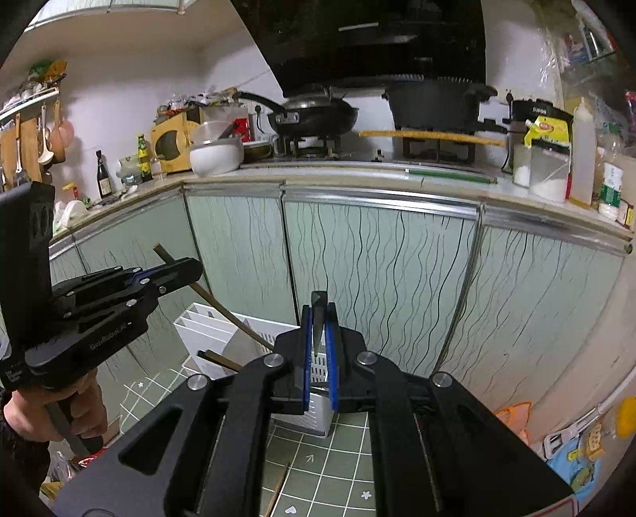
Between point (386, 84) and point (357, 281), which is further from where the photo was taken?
point (386, 84)

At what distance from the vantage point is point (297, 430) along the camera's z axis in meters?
0.32

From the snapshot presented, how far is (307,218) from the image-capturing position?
58.0 centimetres

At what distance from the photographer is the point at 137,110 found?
0.90 m

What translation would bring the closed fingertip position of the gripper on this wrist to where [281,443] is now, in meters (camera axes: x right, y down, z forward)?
(-0.056, 0.269, 0.177)

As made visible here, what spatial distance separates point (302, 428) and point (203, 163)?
73.9cm

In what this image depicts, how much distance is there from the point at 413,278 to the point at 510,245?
22.8cm

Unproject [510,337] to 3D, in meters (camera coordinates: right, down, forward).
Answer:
(0.459, 0.195, 0.414)

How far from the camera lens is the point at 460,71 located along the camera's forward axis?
57.0 cm

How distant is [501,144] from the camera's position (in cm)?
41.6

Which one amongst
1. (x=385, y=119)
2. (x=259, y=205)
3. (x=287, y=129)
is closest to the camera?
(x=259, y=205)

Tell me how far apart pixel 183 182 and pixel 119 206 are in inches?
10.39

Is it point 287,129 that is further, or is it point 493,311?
point 287,129

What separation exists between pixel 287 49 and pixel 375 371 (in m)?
1.12

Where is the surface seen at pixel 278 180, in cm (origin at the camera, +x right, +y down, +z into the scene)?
(-9.0, -18.0, 57.6)

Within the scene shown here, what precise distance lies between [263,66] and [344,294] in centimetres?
122.4

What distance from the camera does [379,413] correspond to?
2.18 inches

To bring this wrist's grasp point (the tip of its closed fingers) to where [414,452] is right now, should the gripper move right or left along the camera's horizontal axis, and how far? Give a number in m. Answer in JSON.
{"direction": "right", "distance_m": 0.023}

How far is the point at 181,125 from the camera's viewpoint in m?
0.88

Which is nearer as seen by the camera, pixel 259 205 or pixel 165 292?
pixel 165 292

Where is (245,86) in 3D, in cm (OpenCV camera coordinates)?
(-39.8, -95.0, 110.7)

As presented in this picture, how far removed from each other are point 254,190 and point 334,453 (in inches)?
24.20

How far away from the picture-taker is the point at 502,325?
1.366 feet

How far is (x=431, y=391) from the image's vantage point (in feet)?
0.21

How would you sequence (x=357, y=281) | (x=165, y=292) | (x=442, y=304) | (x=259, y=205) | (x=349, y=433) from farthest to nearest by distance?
(x=259, y=205), (x=357, y=281), (x=442, y=304), (x=349, y=433), (x=165, y=292)

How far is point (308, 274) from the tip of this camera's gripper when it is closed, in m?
0.53

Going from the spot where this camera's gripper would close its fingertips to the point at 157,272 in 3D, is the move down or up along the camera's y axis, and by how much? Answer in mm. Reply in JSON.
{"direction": "up", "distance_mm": 24}
